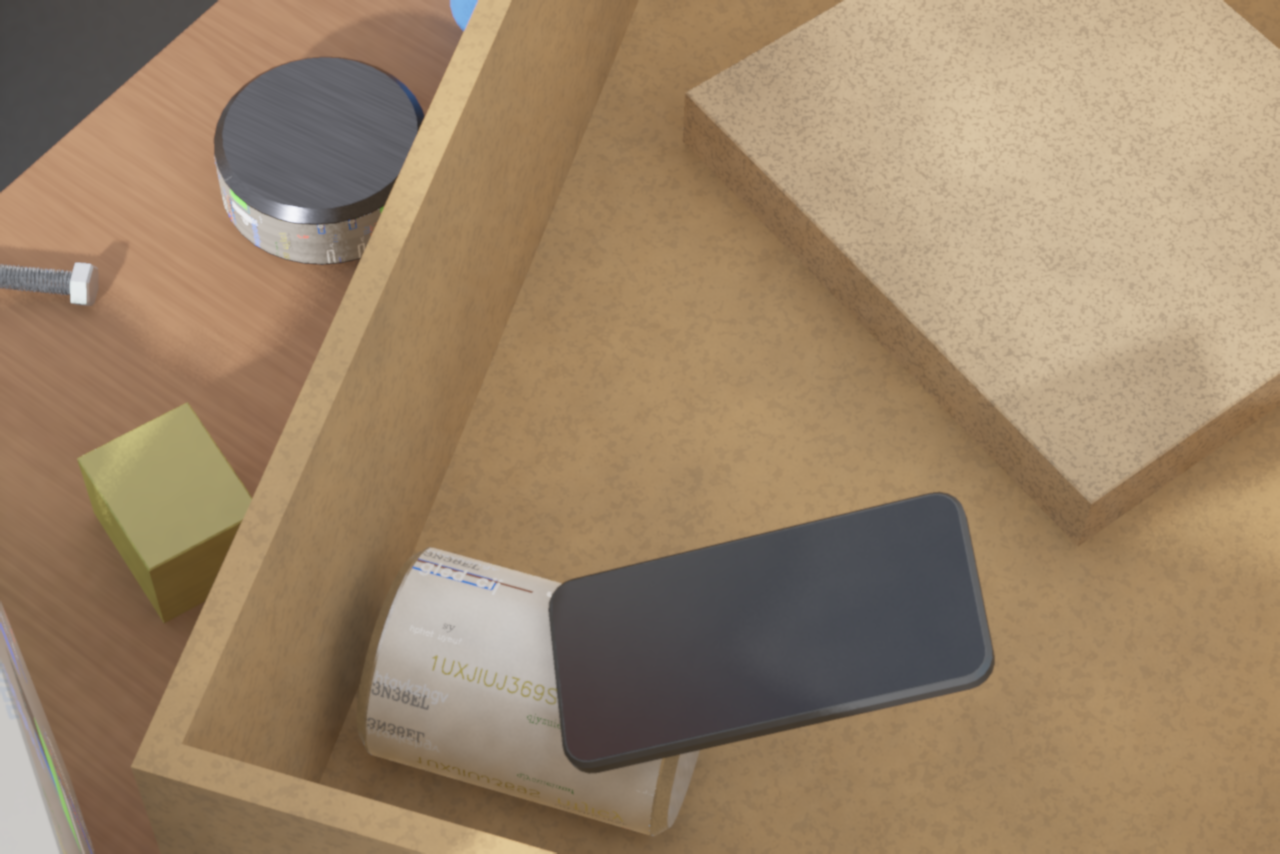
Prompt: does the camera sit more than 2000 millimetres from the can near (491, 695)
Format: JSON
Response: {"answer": false}

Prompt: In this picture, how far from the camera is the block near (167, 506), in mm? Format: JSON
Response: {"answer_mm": 931}

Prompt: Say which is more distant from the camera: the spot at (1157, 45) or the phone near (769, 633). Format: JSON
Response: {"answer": "spot at (1157, 45)"}

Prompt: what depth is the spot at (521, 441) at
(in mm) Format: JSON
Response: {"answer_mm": 992}

